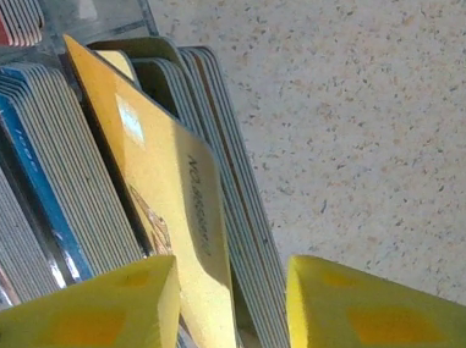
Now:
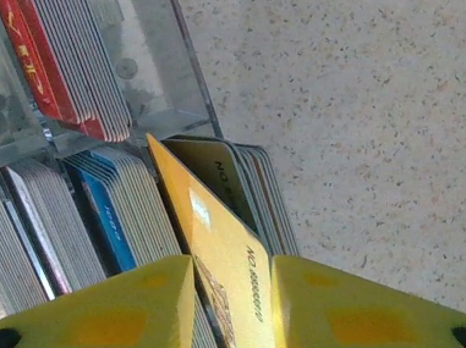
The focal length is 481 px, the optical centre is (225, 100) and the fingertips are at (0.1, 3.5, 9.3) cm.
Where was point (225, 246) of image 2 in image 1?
[162, 165]
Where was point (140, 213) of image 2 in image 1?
[58, 135]
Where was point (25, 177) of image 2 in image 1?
out of view
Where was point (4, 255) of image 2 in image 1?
out of view
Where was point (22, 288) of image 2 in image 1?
out of view
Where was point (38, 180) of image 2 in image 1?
out of view
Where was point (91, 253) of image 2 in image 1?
[6, 191]
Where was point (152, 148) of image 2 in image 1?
[71, 52]
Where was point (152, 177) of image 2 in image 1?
[72, 90]
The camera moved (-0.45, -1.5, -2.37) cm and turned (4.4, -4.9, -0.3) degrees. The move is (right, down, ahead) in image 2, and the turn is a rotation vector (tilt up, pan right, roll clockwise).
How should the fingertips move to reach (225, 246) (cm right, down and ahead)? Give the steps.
In image 1: (162, 165)
Lens distortion: small
Without the rotation = (162, 165) rotated by (-4.4, 4.9, 0.3) degrees = (202, 202)
Disparity in y = 202 - 246 = -44 px
Pixels from centre = 202 - 100 = 102 px
Depth = (focal length · move down - pixels from centre · move ahead) / disparity = (481 · (-1.5) - 102 · (-2.37)) / (-44) = (-721.5 - (-241.74)) / (-44) = -479.76 / (-44) = 10.9 cm
Right of the camera = (x - centre x) · depth / focal length = (225 - 225) · 10.9 / 481 = 0.0 cm
Down from the camera = (y - centre y) · depth / focal length = (246 - 100) · 10.9 / 481 = 3.3 cm
From the fingertips = (right, down, depth) - fingertips = (0.0, 3.3, 10.9) - (0.1, 3.5, 9.3) = (-0.1, -0.2, 1.6) cm
Is that point where the fingertips would close? maybe
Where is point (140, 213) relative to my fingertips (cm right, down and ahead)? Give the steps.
In image 1: (58, 135)
Lens distortion: small
Without the rotation = (58, 135) rotated by (-4.4, 4.9, 0.3) degrees = (101, 170)
Disparity in y = 170 - 213 = -43 px
Pixels from centre = 170 - 100 = 70 px
Depth = (focal length · move down - pixels from centre · move ahead) / disparity = (481 · (-1.5) - 70 · (-2.37)) / (-43) = (-721.5 - (-165.9)) / (-43) = -555.6 / (-43) = 12.9 cm
Right of the camera = (x - centre x) · depth / focal length = (140 - 225) · 12.9 / 481 = -2.3 cm
Down from the camera = (y - centre y) · depth / focal length = (213 - 100) · 12.9 / 481 = 3.0 cm
From the fingertips = (right, down, depth) - fingertips = (-2.3, 3.0, 12.9) - (0.1, 3.5, 9.3) = (-2.4, -0.5, 3.6) cm
Is that point where the fingertips would close? no
